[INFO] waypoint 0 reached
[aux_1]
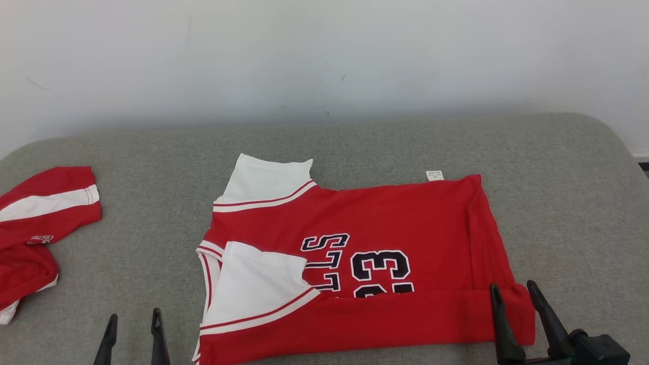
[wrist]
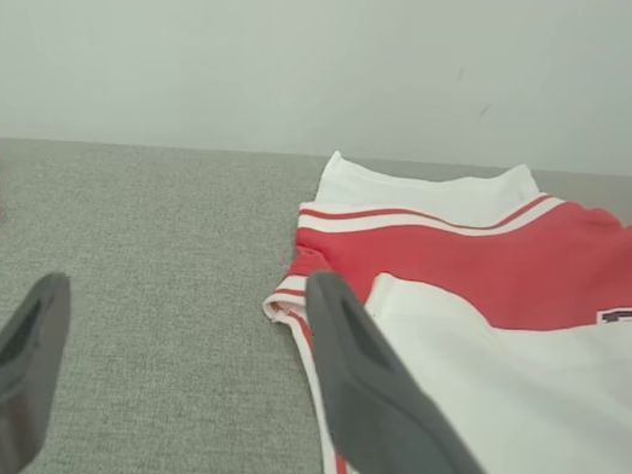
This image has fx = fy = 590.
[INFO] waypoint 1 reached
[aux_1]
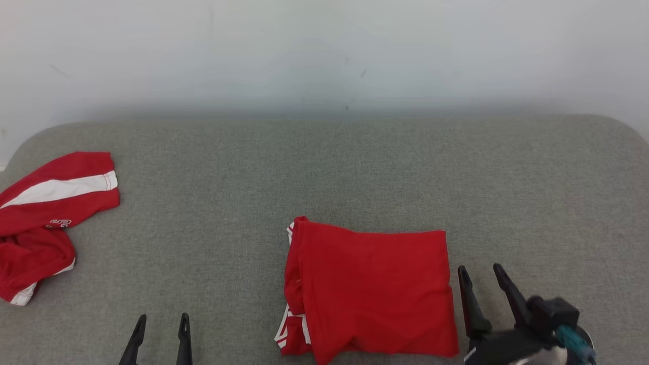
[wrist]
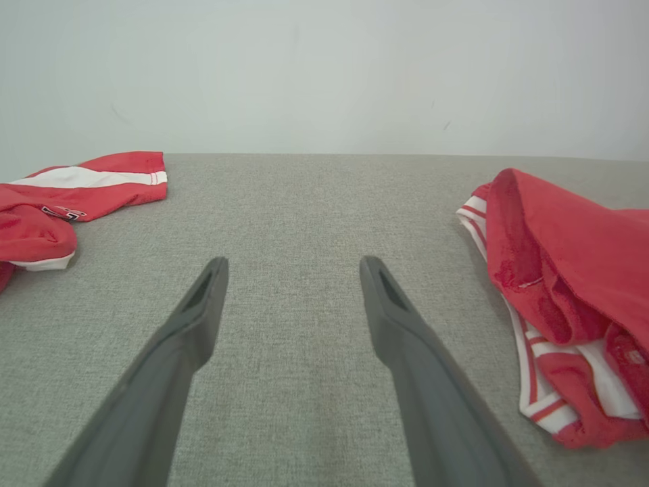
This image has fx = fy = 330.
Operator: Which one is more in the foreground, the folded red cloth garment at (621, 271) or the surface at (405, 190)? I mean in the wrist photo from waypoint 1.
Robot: the folded red cloth garment at (621, 271)
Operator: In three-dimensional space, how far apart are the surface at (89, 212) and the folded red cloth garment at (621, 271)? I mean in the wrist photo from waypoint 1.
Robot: ~15.8 inches
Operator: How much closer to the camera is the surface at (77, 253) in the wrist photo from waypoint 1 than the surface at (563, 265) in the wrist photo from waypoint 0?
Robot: 3.2 inches
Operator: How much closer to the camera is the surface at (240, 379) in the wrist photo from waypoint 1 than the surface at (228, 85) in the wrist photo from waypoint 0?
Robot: 16.5 inches
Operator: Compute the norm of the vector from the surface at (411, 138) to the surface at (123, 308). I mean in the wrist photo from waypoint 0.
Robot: ~17.7 inches
